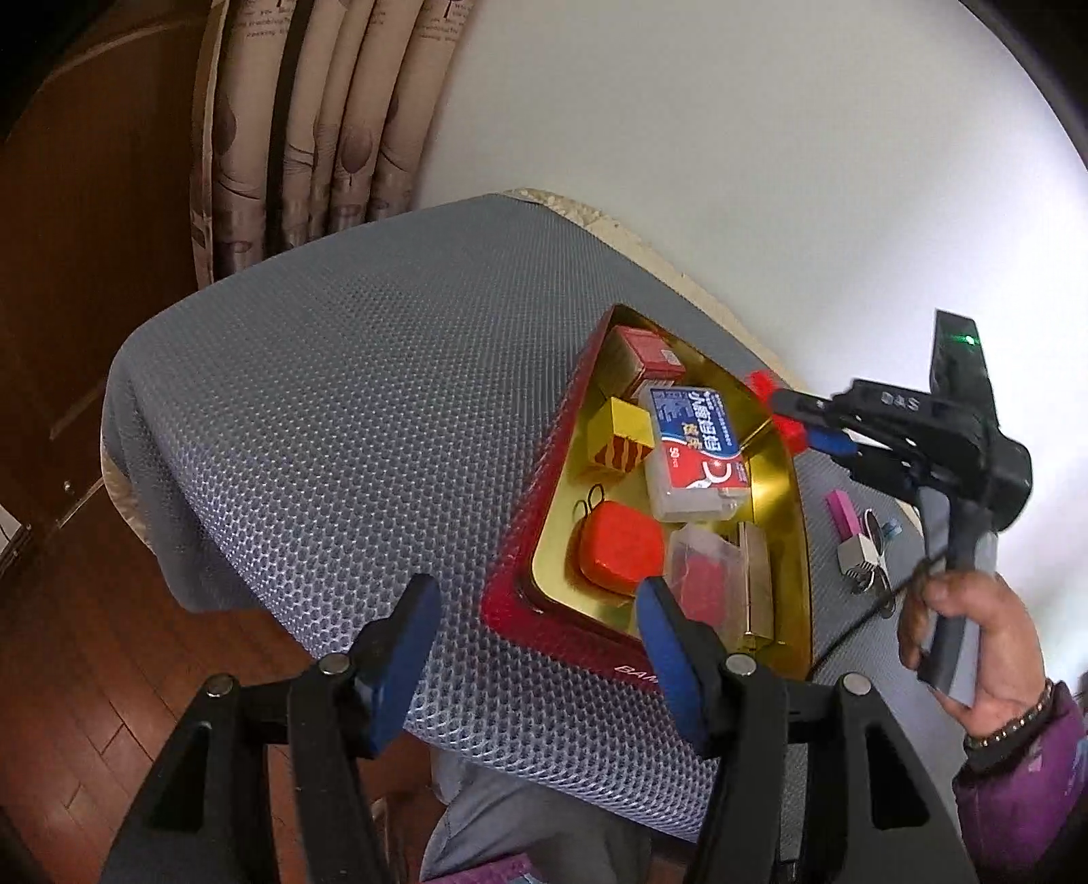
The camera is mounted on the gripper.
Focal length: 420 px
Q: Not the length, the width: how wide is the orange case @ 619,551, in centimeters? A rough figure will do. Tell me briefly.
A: The orange case @ 619,551: about 5 centimetres.
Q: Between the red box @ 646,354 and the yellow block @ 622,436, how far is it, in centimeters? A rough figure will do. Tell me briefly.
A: Straight line: 7 centimetres.
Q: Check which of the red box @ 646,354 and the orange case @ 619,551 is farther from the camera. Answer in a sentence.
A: The farther one is the red box.
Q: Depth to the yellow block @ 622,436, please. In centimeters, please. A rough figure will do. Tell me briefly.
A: Somewhere near 25 centimetres.
